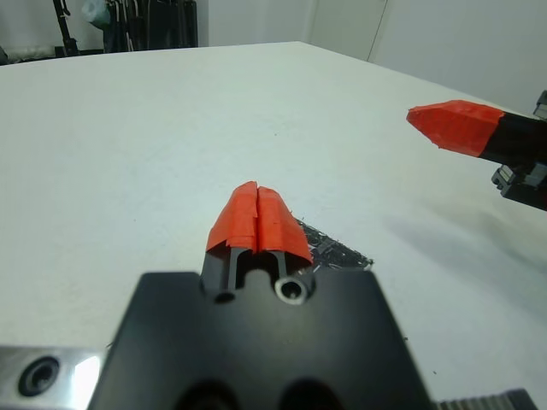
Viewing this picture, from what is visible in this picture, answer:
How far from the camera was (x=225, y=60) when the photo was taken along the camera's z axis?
0.636 metres

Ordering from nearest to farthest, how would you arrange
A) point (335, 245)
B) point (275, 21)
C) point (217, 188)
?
point (335, 245) < point (217, 188) < point (275, 21)

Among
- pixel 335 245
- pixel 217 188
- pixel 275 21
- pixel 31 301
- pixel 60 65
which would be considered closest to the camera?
pixel 31 301

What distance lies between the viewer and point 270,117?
14.85 inches

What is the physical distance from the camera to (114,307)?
0.138m

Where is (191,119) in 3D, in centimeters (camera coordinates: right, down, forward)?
(-8.7, -12.6, 33.9)

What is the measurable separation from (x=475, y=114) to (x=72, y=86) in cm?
49.4

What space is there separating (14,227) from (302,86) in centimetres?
51.5

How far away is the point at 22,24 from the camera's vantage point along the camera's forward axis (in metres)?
2.524

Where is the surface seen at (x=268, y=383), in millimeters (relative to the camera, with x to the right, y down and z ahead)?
(2, 27, 41)

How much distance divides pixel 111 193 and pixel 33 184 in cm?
6.3

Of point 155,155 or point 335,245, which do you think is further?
point 155,155

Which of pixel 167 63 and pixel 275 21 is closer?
pixel 167 63

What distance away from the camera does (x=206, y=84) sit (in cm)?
46.7

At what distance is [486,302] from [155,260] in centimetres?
21.9

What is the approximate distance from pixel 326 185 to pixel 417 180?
0.112 metres

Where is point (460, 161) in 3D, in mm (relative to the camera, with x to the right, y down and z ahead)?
(266, -69, 335)

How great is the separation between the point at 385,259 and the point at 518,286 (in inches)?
3.87

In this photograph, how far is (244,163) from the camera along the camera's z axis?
268 mm

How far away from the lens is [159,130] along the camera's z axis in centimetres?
30.5

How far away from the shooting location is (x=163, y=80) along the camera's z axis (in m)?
0.454

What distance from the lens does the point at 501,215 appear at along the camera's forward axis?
0.817 feet

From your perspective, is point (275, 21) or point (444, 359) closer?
point (444, 359)
